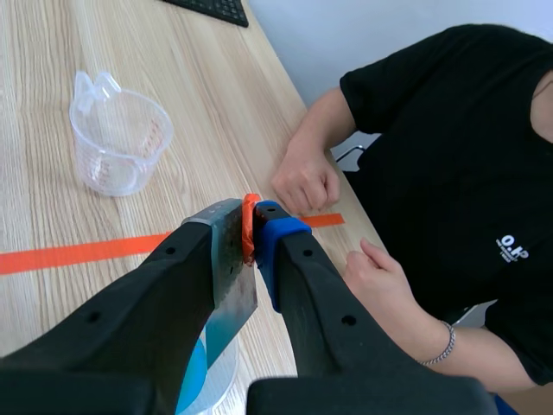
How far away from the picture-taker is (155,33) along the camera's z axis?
574mm

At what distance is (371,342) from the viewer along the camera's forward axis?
6.1 cm

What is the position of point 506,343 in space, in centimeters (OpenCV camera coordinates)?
(32.7, 20.1, 48.5)

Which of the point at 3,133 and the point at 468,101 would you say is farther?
the point at 468,101

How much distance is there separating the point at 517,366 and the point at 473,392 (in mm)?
565

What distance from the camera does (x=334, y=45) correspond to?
2.769ft

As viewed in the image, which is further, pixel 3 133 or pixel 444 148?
pixel 444 148

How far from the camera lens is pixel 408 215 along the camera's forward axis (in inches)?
22.20

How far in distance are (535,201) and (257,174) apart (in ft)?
1.247

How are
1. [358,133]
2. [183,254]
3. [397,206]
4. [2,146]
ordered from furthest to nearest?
[358,133] → [397,206] → [2,146] → [183,254]

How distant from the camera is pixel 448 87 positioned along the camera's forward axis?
0.510 meters

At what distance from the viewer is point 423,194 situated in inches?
21.21

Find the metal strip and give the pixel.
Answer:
(232, 268)

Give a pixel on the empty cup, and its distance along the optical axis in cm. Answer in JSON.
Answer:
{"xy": [118, 137], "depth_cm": 39.3}

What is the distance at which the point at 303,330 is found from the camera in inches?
3.12

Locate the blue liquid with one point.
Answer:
[194, 372]

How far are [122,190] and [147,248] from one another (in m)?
0.068

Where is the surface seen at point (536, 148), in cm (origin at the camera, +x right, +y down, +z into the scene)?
(33.2, -7.5, 43.5)

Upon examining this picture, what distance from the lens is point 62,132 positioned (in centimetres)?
38.6

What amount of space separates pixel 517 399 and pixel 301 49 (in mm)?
1485
